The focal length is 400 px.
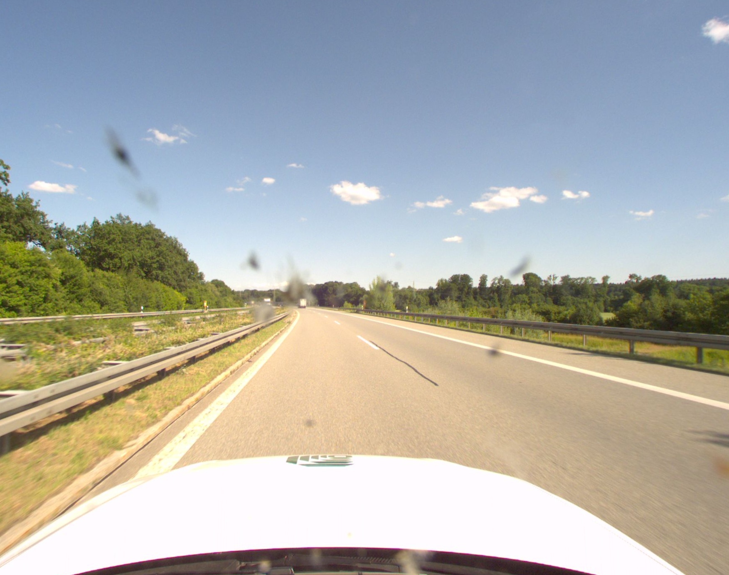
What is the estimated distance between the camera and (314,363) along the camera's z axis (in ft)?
33.6

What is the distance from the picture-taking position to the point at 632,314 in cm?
8214

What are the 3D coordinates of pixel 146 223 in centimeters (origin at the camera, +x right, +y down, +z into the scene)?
(-3952, -1147, 6842)

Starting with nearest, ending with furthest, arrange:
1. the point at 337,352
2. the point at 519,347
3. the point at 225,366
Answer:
the point at 225,366, the point at 337,352, the point at 519,347

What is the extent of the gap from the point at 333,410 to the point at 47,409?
11.4ft

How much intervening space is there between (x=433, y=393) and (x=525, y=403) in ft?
4.54

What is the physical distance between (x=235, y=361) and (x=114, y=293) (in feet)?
106

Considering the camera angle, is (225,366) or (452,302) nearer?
(225,366)

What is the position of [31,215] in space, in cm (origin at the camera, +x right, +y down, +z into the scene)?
(-3409, -735, 3736)

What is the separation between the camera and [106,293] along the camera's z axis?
32444mm

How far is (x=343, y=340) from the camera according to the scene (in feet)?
55.6

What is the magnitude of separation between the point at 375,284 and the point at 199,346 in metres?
60.2

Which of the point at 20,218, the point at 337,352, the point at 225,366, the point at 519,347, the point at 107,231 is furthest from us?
the point at 107,231

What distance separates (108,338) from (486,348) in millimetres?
10916

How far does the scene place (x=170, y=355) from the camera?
6789 mm

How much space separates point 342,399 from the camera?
6.40m

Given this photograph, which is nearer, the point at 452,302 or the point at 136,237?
the point at 452,302

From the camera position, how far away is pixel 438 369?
9.43 meters

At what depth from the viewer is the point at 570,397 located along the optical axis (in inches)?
264

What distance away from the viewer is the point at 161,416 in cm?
491

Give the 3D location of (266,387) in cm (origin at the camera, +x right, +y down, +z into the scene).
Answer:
(-188, 185, 732)

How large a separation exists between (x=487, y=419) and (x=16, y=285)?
1127 inches

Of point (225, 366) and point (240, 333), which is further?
point (240, 333)
